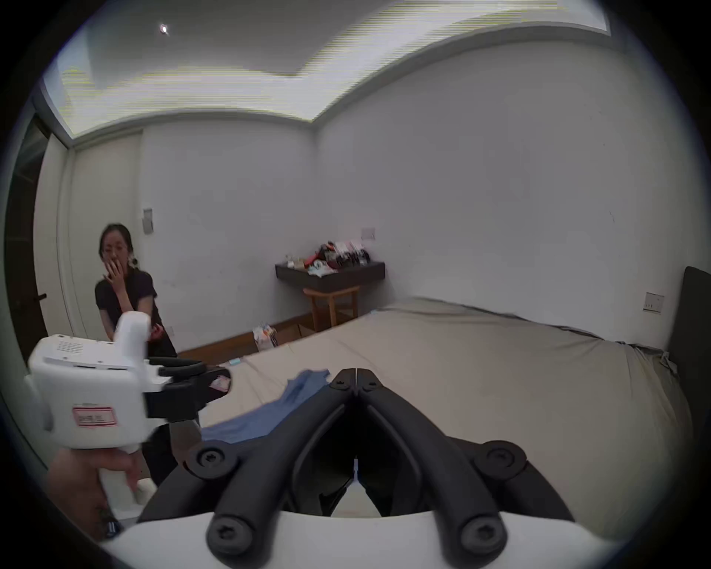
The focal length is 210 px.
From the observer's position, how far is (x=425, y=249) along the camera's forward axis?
1.235 metres

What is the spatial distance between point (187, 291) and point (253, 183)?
1091 millimetres

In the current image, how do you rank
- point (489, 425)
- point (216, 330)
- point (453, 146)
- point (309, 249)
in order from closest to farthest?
point (489, 425) → point (453, 146) → point (216, 330) → point (309, 249)

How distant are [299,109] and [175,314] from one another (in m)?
2.159

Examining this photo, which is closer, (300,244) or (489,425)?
(489,425)

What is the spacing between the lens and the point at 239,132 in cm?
139.0

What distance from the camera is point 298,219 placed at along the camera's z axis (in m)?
1.904

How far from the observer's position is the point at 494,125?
670 mm

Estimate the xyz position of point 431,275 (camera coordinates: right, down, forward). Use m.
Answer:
(0.466, -0.062, 1.242)

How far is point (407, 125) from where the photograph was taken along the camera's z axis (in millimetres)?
1061

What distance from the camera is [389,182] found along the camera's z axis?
131.1cm

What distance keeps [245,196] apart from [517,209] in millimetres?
1942

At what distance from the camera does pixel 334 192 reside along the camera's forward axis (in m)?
1.780

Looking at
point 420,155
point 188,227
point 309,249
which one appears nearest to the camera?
point 420,155

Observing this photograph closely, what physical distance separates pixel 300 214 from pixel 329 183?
0.404 meters

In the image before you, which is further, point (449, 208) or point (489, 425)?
point (449, 208)

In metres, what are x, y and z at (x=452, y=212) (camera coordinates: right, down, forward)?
(0.532, -0.399, 1.032)

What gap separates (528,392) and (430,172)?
1158 mm

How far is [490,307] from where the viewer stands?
976mm

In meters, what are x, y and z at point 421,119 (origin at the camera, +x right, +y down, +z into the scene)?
(0.402, -1.001, 0.977)

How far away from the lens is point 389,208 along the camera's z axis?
136.8cm

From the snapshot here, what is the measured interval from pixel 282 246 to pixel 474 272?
158.8cm

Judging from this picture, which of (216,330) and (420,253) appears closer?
(420,253)
